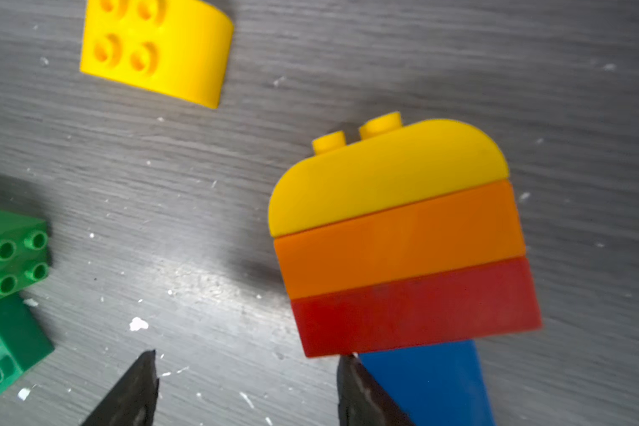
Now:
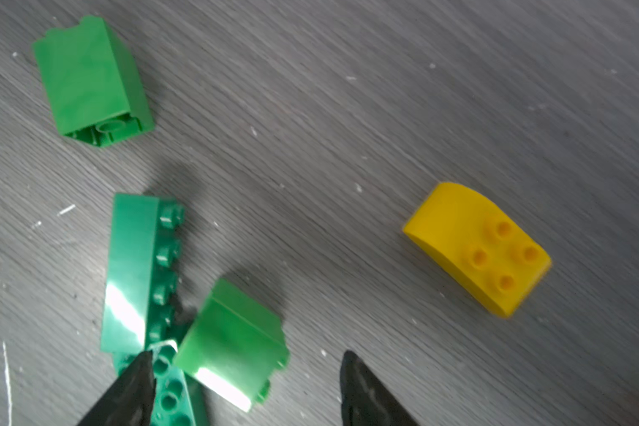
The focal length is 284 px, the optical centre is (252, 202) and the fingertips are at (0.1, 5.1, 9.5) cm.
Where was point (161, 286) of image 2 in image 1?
out of view
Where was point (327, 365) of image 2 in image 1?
[100, 245]
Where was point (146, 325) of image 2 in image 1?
out of view
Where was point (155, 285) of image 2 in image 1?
out of view
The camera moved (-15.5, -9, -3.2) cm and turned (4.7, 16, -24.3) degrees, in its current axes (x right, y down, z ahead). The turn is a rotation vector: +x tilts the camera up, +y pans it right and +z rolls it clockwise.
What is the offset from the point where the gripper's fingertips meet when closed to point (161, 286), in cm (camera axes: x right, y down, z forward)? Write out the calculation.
Match in image 1: out of view, so can't triangulate
Depth ≈ 12.2 cm
Right of the camera ≈ -3.9 cm
Down from the camera ≈ 3.4 cm
Offset = (right, down, depth) − fingertips = (-3.9, 3.4, 12.2) − (0.1, 5.1, 9.5) = (-4.0, -1.7, 2.7) cm
Is that point where the fingertips would close? no
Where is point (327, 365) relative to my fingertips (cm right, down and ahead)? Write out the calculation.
Match in image 1: (100, 245)
Lens distortion: small
With the camera's turn undone = (100, 245) rotated by (-4.7, -16, 24.3) degrees = (-35, 179)
Parallax in x = -35 − 327 = -362 px
Pixels from centre = -35 − 252 = -287 px
Depth = (focal length × move right − pixels from centre × move ahead) / parallax = (284 × (-15.5) − (-287) × (-3.2)) / (-362) = (-4402 − 918.4) / (-362) = -5320.4 / (-362) = 14.7 cm
Right of the camera ≈ 3.9 cm
Down from the camera ≈ 7.9 cm
Offset = (right, down, depth) − fingertips = (3.9, 7.9, 14.7) − (0.1, 5.1, 9.5) = (3.8, 2.8, 5.2) cm
Is that point where the fingertips would close? no
